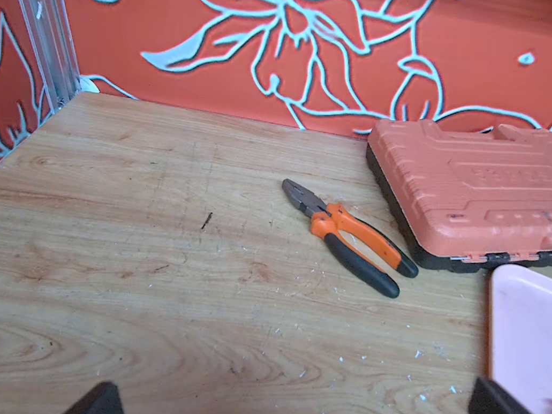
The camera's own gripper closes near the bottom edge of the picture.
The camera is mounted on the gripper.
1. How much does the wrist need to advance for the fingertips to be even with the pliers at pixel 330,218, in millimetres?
Around 258 mm forward.
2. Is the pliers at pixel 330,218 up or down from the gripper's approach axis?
In the gripper's frame, pointing straight at the pliers at pixel 330,218 requires the gripper to move down.
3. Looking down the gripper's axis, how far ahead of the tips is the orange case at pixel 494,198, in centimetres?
25.9 cm from the fingertips.
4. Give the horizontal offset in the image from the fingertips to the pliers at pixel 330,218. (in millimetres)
40 mm right or so.
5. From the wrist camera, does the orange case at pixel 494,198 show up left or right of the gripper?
I'm going with right.
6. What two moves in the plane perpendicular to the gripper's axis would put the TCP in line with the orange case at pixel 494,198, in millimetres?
Move the gripper 203 mm right and 77 mm down.
